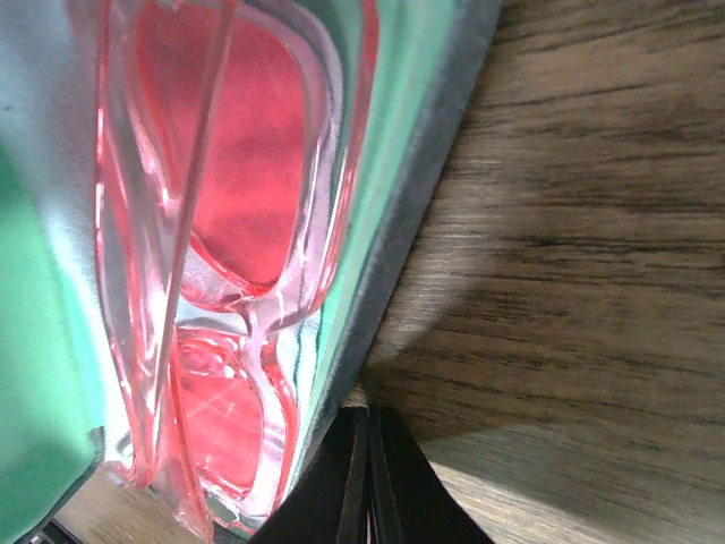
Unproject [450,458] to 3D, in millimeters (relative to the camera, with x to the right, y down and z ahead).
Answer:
(18, 38, 89)

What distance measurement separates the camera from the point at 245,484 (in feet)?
0.422

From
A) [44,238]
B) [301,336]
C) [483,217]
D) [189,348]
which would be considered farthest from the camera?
[44,238]

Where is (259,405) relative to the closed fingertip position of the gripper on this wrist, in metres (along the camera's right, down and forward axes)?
(-0.026, -0.002, 0.011)

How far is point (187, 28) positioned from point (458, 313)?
0.067m

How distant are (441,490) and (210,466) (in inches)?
3.85

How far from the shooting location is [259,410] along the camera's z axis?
0.352ft

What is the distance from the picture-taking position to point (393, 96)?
0.063 meters

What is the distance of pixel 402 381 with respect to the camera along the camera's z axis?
0.088 metres

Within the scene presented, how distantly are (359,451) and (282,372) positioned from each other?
0.094ft

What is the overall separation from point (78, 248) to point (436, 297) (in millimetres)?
117

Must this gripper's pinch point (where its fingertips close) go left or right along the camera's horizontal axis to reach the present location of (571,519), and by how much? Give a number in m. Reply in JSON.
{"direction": "right", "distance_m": 0.036}

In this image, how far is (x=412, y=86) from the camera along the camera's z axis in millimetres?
61

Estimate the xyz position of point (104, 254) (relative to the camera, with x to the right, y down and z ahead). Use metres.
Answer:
(-0.075, -0.005, 0.128)

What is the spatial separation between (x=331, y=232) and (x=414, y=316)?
21 millimetres

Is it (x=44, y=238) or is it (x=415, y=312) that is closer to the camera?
(x=415, y=312)

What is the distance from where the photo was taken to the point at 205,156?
0.274ft

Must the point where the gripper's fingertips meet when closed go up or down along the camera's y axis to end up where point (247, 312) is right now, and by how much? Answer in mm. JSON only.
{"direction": "up", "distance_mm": 26}

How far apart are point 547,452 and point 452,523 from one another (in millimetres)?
31

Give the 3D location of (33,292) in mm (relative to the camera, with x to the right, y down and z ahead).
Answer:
(-114, 7, 152)

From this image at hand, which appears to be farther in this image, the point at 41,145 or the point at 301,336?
the point at 41,145

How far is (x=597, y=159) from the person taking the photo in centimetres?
5.4

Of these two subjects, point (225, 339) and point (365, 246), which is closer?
point (365, 246)

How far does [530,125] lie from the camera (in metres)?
0.056

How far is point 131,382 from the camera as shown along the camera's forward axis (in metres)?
0.149

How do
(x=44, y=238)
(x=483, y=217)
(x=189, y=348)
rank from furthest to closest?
1. (x=44, y=238)
2. (x=189, y=348)
3. (x=483, y=217)

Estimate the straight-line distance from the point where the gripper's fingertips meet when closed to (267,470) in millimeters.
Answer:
40
